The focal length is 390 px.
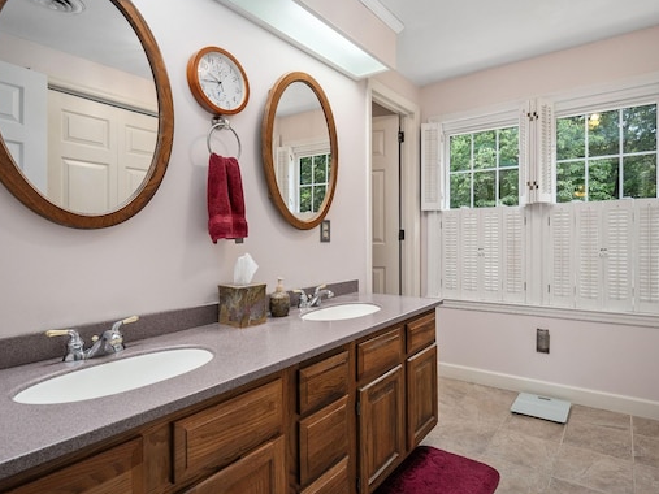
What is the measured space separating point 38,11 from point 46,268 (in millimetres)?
765

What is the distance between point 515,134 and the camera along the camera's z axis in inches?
115

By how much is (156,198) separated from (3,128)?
1.53ft

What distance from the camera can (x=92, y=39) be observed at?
4.45 feet

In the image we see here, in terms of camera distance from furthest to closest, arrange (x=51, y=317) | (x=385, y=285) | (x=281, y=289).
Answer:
(x=385, y=285) > (x=281, y=289) > (x=51, y=317)

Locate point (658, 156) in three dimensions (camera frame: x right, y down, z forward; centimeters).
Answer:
(212, -58, 236)

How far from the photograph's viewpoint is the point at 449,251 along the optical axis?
3211mm

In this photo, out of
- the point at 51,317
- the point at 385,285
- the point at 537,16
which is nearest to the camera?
the point at 51,317

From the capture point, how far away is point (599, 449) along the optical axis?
81.4 inches

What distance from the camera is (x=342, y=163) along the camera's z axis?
2.43 meters

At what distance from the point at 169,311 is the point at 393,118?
2.53 m

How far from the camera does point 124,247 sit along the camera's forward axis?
143 cm

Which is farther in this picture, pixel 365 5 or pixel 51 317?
pixel 365 5

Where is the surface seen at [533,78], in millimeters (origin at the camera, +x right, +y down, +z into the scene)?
(1513, -1243, 2779)

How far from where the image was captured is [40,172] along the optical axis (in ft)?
4.02

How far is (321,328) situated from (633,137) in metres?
2.48

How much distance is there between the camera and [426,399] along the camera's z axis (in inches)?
80.6

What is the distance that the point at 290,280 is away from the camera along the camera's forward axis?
2067mm

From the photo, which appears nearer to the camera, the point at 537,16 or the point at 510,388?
the point at 537,16

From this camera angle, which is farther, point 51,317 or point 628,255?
point 628,255

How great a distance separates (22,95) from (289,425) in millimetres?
1242

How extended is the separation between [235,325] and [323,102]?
134cm

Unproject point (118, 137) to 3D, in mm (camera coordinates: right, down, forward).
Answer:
(-712, -375, 1409)
